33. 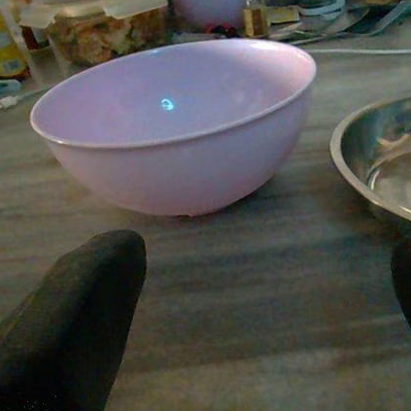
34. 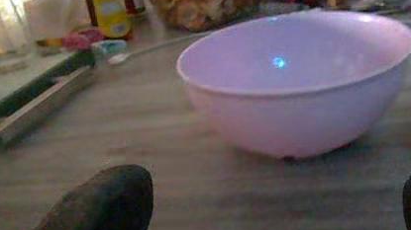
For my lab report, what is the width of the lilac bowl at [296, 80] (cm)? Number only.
11.6

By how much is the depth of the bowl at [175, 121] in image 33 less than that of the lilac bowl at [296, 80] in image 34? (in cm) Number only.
4.4

